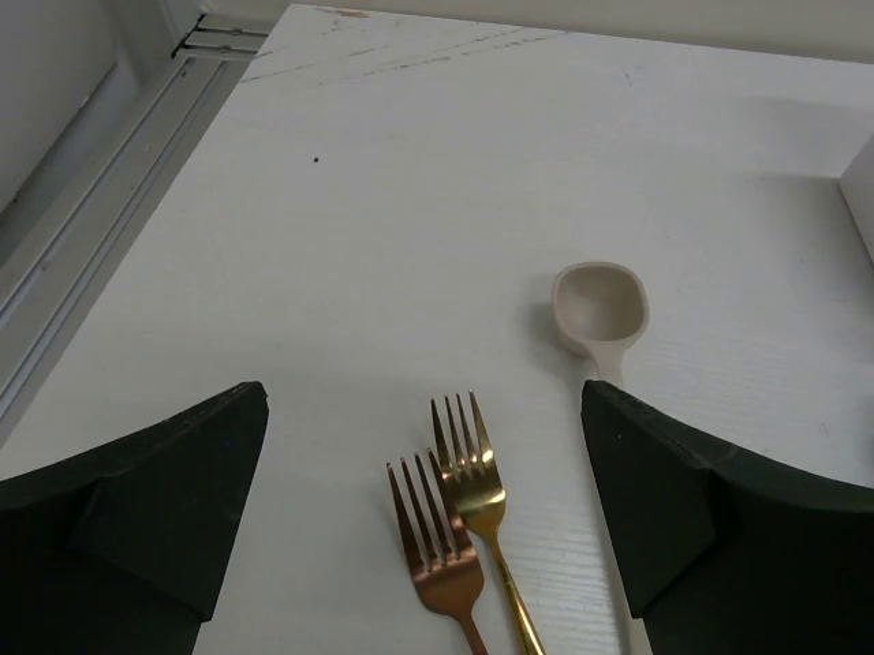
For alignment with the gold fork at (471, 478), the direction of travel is right.
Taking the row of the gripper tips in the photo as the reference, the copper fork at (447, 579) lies below it.
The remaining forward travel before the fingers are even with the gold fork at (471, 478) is 0.013 m.
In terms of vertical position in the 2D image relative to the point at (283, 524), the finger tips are further up.
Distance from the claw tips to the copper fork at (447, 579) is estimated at 0.094 m.
